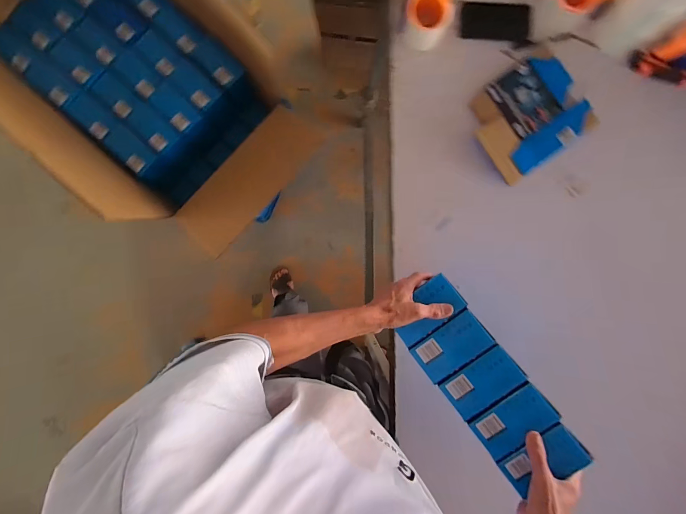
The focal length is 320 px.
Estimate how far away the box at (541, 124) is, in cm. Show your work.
Edge pixels: (480, 144), (572, 79)
Real span: about 24.8 cm
Span in the image = sqrt((572 - 480)^2 + (144 - 79)^2) = 113 px
Distance = focal length * real span / span in the image = 320 * 24.8 / 113 = 70.2 cm
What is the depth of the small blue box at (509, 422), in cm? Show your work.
Edge pixels: (482, 443), (547, 400)
Real span: about 12.5 cm
Span in the image = sqrt((547 - 482)^2 + (443 - 400)^2) = 78 px
Distance = focal length * real span / span in the image = 320 * 12.5 / 78 = 51.3 cm
